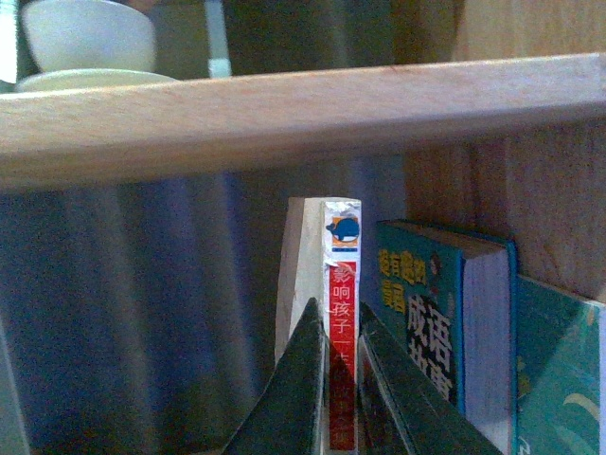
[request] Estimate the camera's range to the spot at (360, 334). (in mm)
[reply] Approximately 86 millimetres.
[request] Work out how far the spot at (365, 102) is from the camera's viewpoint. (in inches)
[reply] Approximately 4 inches.
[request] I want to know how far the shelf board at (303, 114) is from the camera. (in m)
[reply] Approximately 0.11 metres.
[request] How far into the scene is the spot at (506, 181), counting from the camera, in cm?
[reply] Approximately 25 centimetres.
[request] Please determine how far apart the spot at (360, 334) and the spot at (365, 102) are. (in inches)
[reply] Approximately 3 inches.
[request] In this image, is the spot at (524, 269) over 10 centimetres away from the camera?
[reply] Yes.
